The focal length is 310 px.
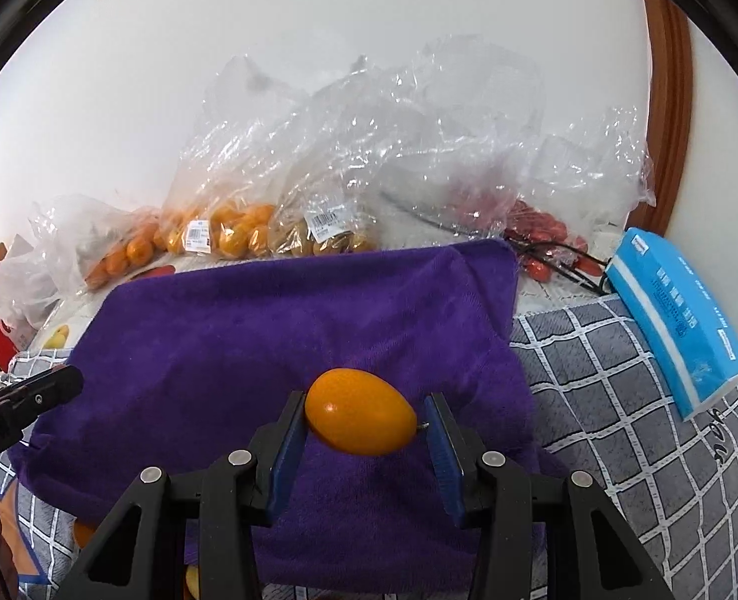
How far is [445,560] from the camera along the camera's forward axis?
3.20 inches

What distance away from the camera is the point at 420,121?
0.688 feet

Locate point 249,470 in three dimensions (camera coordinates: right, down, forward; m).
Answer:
(-0.031, 0.044, 0.067)

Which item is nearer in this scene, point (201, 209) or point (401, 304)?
point (401, 304)

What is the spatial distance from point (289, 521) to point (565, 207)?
0.37 metres

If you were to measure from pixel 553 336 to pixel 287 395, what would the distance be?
18.8cm

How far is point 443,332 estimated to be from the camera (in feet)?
0.63

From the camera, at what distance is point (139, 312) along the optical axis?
0.23 meters

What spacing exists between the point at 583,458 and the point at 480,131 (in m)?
0.22

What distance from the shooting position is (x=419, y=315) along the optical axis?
0.21 m

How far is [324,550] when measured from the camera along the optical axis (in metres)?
0.11

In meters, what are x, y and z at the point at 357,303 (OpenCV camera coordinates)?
(-0.009, 0.003, 0.226)

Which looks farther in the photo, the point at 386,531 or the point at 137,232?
the point at 137,232

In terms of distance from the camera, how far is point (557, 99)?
0.28m

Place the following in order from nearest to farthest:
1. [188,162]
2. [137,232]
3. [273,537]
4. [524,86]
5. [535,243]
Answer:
[273,537] → [524,86] → [535,243] → [188,162] → [137,232]

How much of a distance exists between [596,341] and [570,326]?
0.02 metres

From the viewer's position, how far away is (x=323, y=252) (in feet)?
0.90

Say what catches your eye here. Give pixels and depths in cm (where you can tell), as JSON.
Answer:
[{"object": "grey checked cloth", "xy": [610, 406], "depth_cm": 14.5}, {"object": "blue tissue pack", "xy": [675, 306]}, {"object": "oval orange fruit", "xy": [359, 419], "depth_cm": 9.7}]
